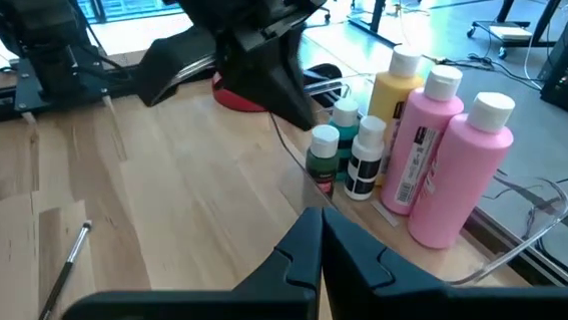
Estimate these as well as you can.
The difference in camera distance, pixel 428,230 minus pixel 295,232, is 24 cm.
The straight-line distance between pixel 66,4 and pixel 377,246 is 54 cm.
The segment joining pixel 295,232 and pixel 333,9 has a length of 414 cm.
The camera is separated from pixel 333,9 by 377 cm.
In terms of distance to the camera, between pixel 562,180 and pixel 319,260 the larger belongs to pixel 562,180.
Relative to the camera, pixel 377,246 sits at a depth of 7 cm.
The picture puts pixel 66,4 at a depth of 44 cm.
